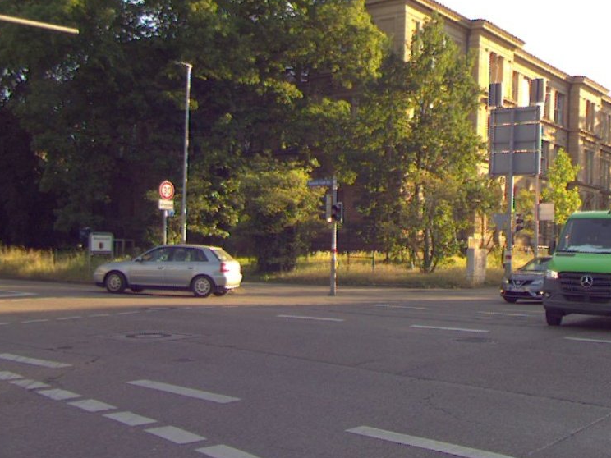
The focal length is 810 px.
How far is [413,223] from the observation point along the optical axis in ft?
127

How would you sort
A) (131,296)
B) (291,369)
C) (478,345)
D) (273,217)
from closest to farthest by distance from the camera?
(291,369), (478,345), (131,296), (273,217)

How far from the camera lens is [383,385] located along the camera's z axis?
318 inches

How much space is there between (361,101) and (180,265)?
20653mm

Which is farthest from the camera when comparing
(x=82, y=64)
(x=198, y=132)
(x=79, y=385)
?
(x=198, y=132)

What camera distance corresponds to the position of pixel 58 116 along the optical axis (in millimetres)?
42505

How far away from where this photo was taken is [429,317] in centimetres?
1553

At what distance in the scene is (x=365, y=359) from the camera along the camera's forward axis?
10.1m

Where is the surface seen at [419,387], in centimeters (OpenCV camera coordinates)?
(115, 153, 806)

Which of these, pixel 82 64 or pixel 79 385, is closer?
pixel 79 385

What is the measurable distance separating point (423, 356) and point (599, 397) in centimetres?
275

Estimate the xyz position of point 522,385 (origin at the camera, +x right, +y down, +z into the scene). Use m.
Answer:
(2.30, 1.58, 8.42)

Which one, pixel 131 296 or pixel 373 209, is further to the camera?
pixel 373 209

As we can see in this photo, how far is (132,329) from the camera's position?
41.9 feet

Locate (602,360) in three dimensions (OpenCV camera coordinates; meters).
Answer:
(3.83, 1.63, 10.24)

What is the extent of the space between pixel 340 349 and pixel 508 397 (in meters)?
3.46

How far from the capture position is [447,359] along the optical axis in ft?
32.8

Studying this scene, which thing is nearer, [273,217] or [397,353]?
[397,353]

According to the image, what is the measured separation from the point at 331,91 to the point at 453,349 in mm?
41960

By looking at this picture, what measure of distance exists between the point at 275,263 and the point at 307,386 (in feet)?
81.6

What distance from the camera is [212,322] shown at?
44.1 feet

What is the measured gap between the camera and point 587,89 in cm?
7251

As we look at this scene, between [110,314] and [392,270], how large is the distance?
18.9m
